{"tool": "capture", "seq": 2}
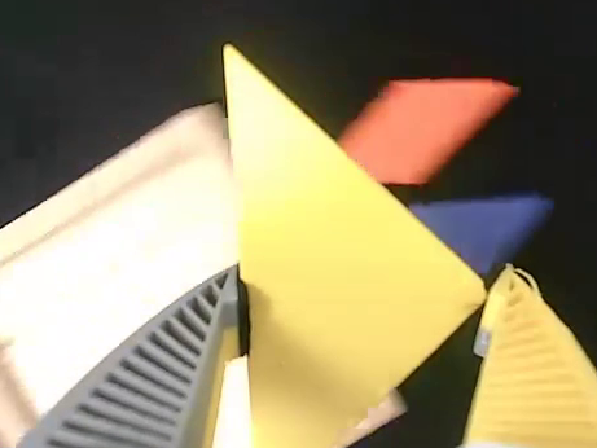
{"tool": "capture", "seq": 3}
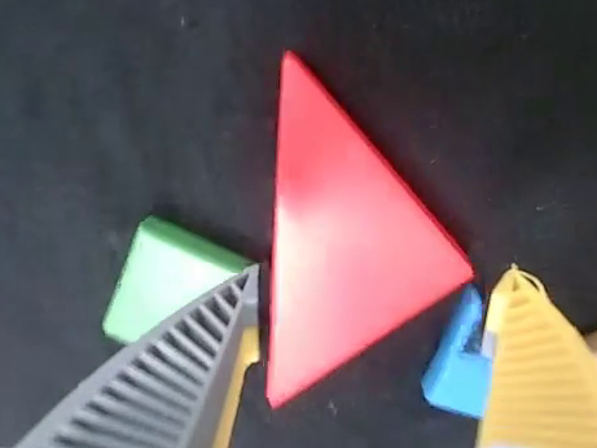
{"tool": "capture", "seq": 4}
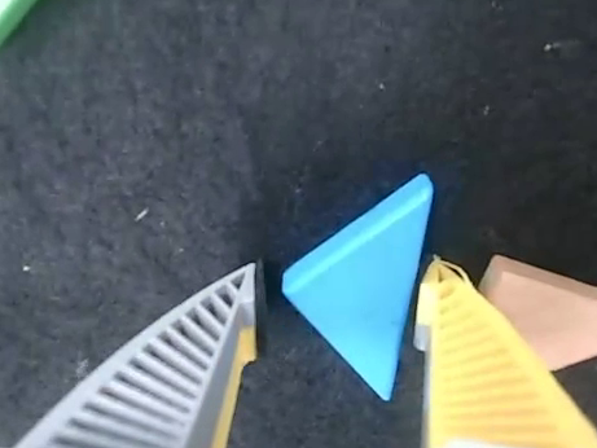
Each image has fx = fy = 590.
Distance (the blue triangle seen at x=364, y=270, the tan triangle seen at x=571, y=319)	40 millimetres
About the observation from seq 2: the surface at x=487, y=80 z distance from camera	201 millimetres
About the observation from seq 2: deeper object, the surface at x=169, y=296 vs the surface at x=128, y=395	the surface at x=169, y=296
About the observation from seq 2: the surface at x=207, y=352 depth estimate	101 millimetres
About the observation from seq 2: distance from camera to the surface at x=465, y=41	201 millimetres
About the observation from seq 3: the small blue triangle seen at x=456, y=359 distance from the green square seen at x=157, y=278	80 millimetres
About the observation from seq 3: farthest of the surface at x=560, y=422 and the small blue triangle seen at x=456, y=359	the small blue triangle seen at x=456, y=359
